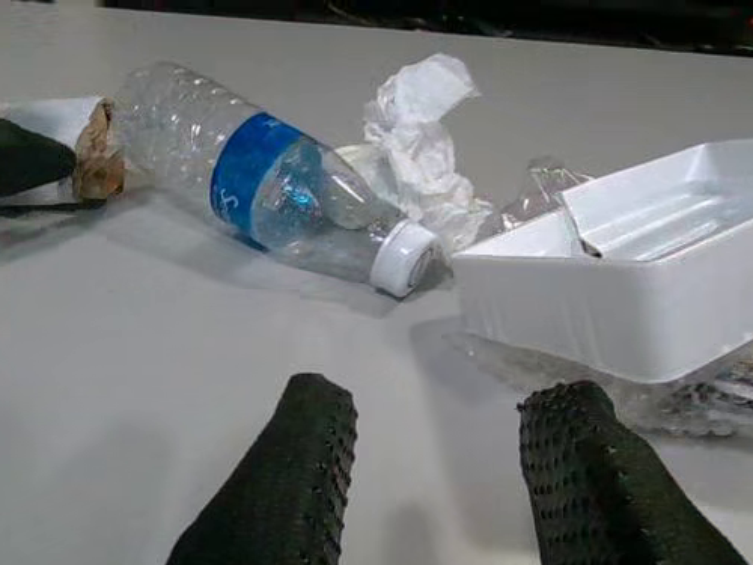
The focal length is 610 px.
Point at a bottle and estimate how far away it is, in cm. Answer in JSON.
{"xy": [280, 187], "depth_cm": 24.4}
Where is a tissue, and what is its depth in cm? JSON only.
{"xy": [407, 158], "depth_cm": 24.5}
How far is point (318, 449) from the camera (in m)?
0.075
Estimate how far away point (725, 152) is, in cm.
26.0
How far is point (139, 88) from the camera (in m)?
0.260
